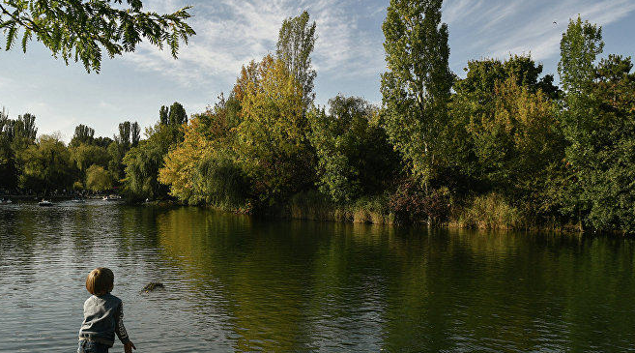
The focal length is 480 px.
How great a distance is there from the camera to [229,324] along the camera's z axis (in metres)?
12.6

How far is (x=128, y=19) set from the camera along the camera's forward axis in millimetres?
5411

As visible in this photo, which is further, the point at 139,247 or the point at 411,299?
the point at 139,247

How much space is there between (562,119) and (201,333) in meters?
37.2

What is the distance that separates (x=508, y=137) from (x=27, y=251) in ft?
126

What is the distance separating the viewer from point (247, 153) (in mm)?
54390

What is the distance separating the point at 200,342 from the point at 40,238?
26101 millimetres

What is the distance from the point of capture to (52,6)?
5.23 metres

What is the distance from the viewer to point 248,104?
2187 inches

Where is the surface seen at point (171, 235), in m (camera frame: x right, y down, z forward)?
(-10.61, 4.28, 34.26)

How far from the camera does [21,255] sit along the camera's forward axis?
23876mm

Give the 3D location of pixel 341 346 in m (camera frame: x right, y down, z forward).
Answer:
(0.55, 3.96, 11.13)

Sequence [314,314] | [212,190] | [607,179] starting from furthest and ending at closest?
[212,190] > [607,179] > [314,314]

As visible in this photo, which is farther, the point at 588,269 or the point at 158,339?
the point at 588,269

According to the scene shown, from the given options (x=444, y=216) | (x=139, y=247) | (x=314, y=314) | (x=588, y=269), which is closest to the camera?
(x=314, y=314)

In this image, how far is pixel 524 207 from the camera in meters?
40.6

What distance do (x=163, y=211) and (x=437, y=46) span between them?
41.8 meters

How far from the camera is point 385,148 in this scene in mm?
51176

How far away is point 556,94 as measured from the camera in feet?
218

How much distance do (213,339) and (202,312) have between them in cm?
251

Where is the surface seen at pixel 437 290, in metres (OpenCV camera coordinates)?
(4.23, 4.06, 17.24)

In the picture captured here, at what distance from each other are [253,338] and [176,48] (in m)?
7.99

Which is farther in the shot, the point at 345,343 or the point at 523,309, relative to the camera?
the point at 523,309
